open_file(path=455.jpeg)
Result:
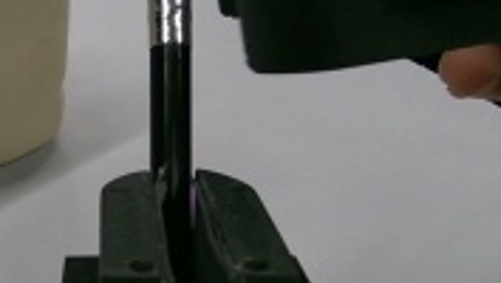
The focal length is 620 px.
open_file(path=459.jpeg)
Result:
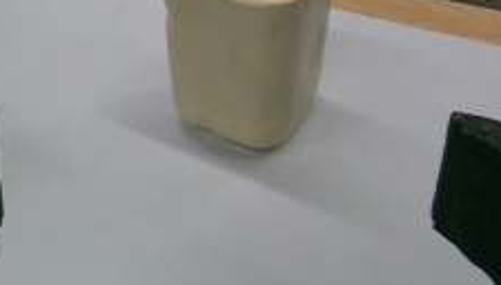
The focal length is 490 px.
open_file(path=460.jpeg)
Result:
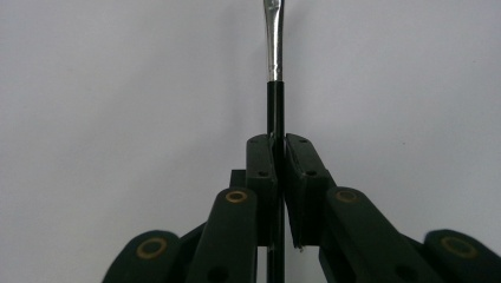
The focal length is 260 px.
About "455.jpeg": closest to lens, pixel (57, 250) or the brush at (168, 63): The brush at (168, 63)
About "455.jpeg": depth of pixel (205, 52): 41.4 centimetres
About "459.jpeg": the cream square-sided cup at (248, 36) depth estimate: 24.7 centimetres
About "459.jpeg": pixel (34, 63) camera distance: 37.3 centimetres
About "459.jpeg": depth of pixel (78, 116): 33.0 centimetres
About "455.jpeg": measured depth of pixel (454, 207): 35.1 centimetres
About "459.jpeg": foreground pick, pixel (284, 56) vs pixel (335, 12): Pixel (284, 56)
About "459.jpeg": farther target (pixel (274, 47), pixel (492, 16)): Pixel (492, 16)
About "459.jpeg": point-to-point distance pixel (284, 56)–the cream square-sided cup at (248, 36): 2.3 centimetres
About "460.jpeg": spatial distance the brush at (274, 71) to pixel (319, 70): 5.2 centimetres
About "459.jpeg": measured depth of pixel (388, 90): 35.9 centimetres
